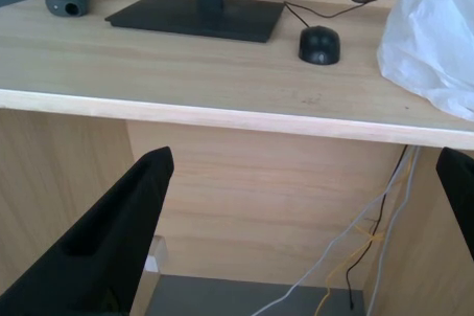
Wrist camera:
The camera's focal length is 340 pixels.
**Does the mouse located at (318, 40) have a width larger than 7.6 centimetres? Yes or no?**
No

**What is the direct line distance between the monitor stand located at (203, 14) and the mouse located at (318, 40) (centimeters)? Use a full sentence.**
The monitor stand located at (203, 14) and the mouse located at (318, 40) sit about 19.6 centimetres from each other.

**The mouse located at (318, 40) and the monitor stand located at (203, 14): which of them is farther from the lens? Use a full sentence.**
Ranking the mouse located at (318, 40) and the monitor stand located at (203, 14) by depth, the farther comes out as the monitor stand.

